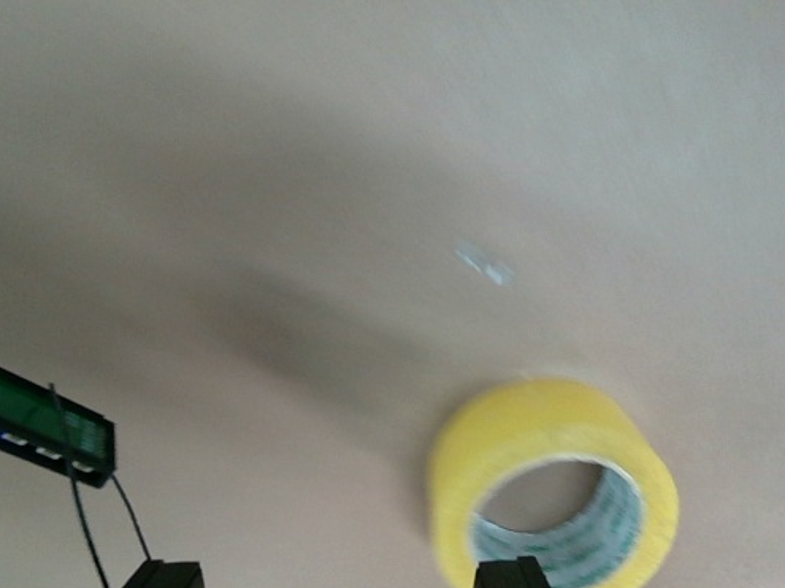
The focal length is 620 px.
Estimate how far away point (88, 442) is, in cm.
23.1
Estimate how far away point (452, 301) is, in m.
0.287
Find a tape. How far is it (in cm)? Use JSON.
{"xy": [517, 428], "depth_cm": 27.5}
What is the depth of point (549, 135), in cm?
25.8
